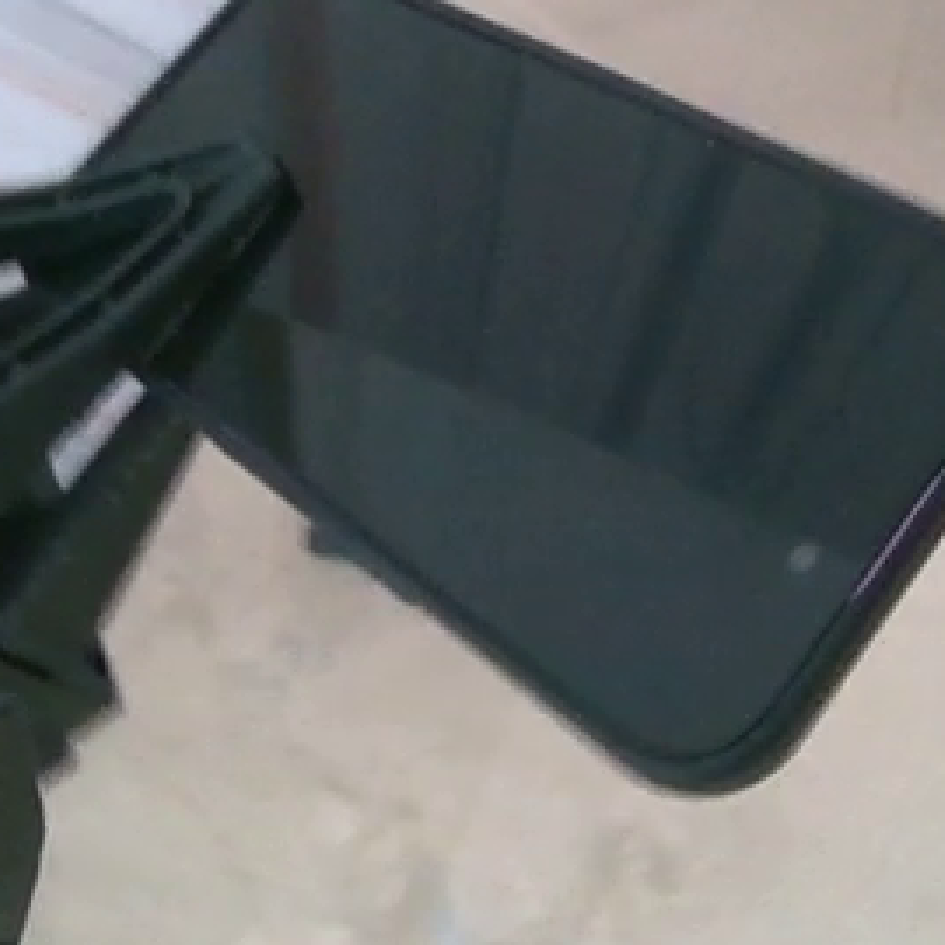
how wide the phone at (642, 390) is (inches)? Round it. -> 3 inches.
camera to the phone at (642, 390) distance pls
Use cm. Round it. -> 17 centimetres.
